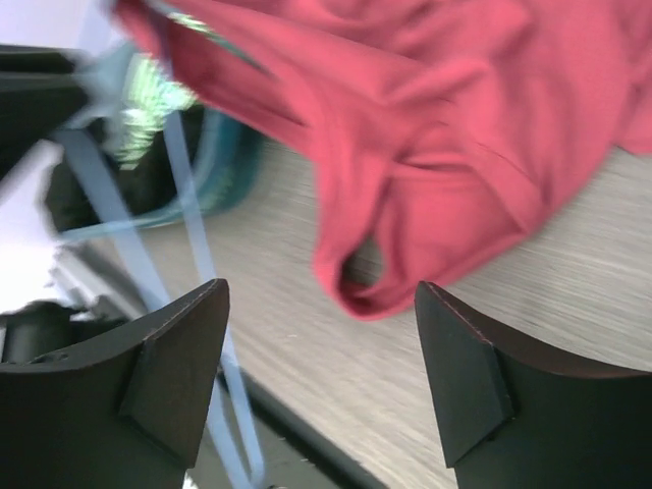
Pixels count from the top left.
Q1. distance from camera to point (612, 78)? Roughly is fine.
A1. 223 mm

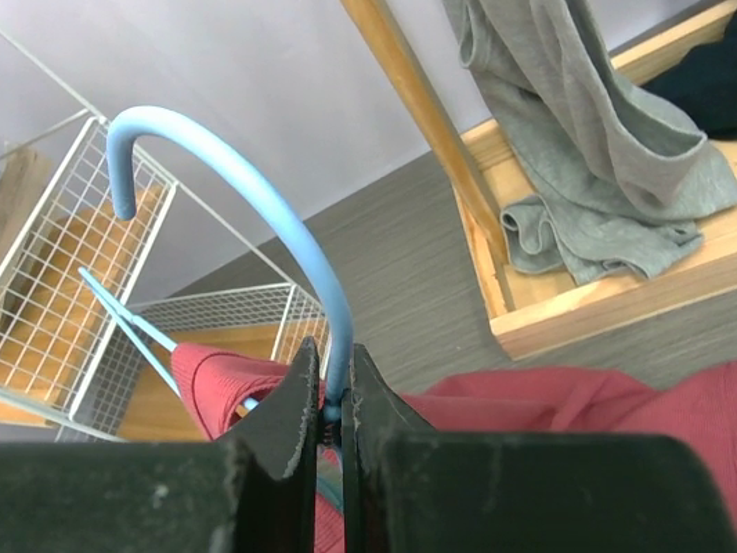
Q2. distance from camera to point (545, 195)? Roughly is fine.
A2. 454 mm

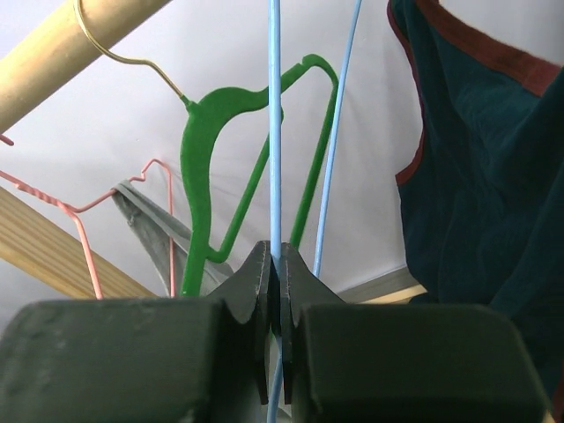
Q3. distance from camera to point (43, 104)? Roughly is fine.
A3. 429 mm

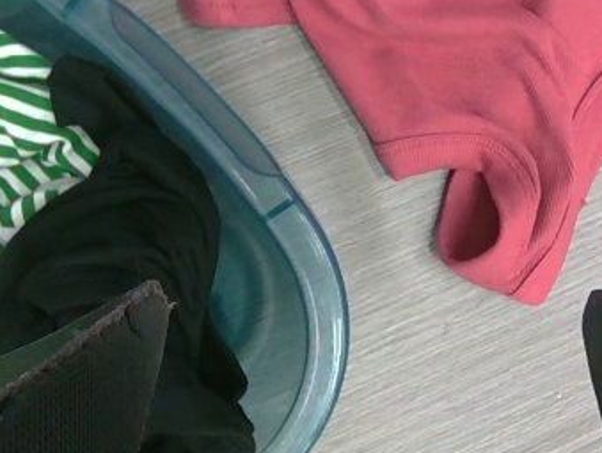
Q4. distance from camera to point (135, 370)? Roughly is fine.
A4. 134 mm

